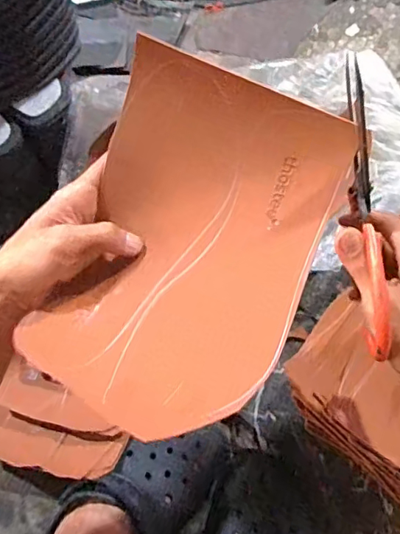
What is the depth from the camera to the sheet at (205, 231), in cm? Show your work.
Opposite edges: (253, 81), (111, 426)
Physical span parallel to the image plane ≈ 26.4 cm
Apparent span = √((253 − 111)² + (426 − 81)²) = 373 px
Focal length ≈ 520 px
Depth = focal length × physical span / apparent span = 520 × 26.4 / 373 = 36.8 cm
